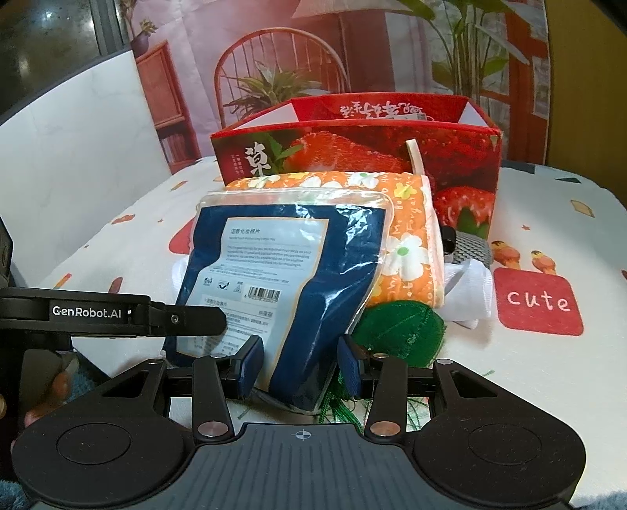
(1) i need the depth for pixel (340,308)
Answer in cm.
Solution: 16.2
(2) Estimate the distance from the camera to pixel (522,298). Answer in cm.
Solution: 21.2
(3) What depth would a depth sensor at the camera report for pixel (99,275) in cm?
Solution: 36.7
(4) Which is closest to the camera between pixel (239,286) and pixel (435,169)?
Solution: pixel (239,286)
(5) What's the z-distance of pixel (411,297) from the camera in cm?
Solution: 17.7
(6) what depth is pixel (366,338) at
Answer in cm.
Solution: 16.9
